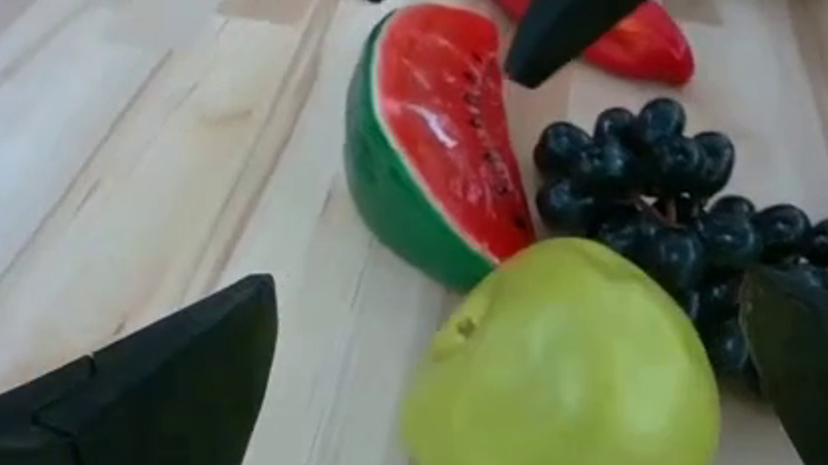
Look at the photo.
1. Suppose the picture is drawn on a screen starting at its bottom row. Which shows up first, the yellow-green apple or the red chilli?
the yellow-green apple
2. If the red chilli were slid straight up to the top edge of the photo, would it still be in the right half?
yes
